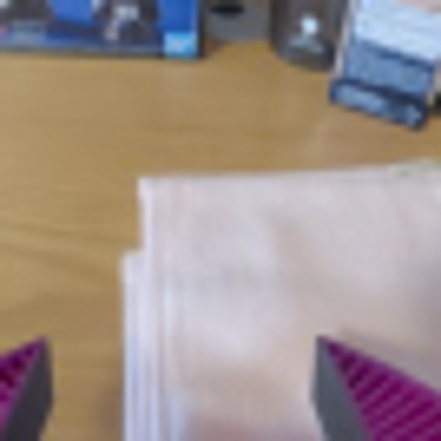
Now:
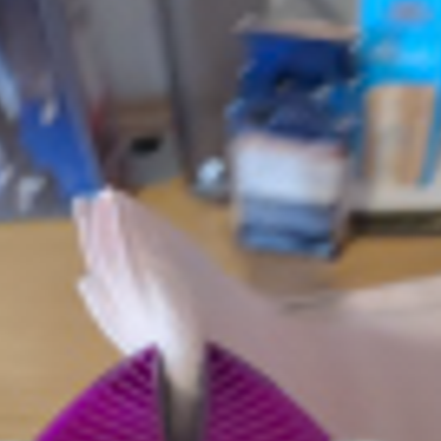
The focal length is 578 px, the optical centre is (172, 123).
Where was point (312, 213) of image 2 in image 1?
[414, 69]
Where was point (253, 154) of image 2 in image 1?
[368, 0]
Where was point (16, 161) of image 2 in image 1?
out of view
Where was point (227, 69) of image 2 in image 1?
out of view
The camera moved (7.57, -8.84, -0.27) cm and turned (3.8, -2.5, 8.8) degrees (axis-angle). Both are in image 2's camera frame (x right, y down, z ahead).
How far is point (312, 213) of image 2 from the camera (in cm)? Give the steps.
Match in image 1: (414, 69)
Lens distortion: too large to triangulate
Depth ≈ 33.7 cm
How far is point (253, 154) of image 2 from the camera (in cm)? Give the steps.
Match in image 1: (368, 0)
Lens distortion: too large to triangulate
Depth ≈ 32.4 cm
